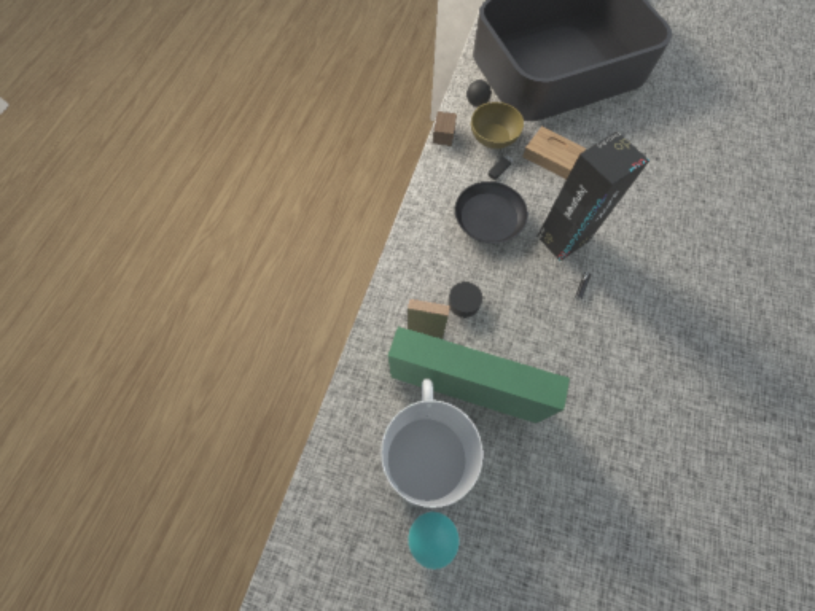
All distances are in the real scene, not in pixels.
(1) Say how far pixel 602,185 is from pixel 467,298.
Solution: 217 mm.
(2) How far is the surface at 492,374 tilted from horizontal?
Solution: 0°.
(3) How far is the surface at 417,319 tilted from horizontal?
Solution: 90°.
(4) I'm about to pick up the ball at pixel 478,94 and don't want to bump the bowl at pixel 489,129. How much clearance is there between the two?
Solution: 17 mm.
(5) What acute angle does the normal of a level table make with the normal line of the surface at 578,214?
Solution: 90°.
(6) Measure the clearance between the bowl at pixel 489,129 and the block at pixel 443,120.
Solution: 24 mm.
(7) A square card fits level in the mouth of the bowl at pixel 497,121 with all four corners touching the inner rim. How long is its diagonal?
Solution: 82 mm.
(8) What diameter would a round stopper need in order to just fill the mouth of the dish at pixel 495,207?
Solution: 108 mm.
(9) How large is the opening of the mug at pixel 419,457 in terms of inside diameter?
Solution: 97 mm.
